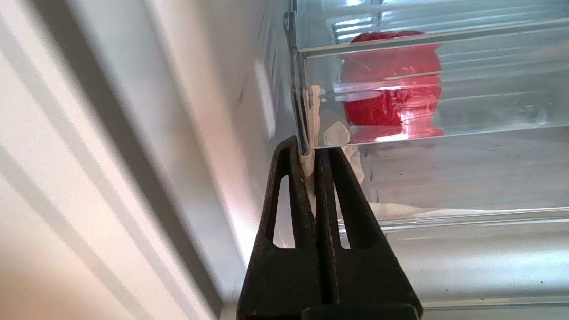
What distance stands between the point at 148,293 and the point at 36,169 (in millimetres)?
155

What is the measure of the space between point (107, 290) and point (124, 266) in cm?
4.3

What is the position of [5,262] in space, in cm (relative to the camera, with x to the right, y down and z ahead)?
(-21.2, 7.8, 25.2)

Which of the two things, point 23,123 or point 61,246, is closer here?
point 23,123

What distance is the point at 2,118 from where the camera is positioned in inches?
6.51

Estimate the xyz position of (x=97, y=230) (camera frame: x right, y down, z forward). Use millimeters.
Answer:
(-131, 50, 234)

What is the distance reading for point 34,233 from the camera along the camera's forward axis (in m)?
0.229

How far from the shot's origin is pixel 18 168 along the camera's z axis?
0.613ft

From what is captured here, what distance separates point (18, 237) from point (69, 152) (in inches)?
3.86

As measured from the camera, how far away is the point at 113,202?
8.70 inches

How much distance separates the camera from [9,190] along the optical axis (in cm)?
19.8

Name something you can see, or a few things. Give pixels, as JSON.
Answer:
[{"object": "drawer wall", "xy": [489, 100]}]

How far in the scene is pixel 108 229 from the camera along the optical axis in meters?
0.235

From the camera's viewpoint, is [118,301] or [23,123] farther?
[118,301]

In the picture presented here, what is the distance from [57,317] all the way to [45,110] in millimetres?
248

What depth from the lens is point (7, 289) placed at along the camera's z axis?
28.1 cm

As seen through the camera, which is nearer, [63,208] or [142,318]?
[63,208]

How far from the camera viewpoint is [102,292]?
11.24 inches
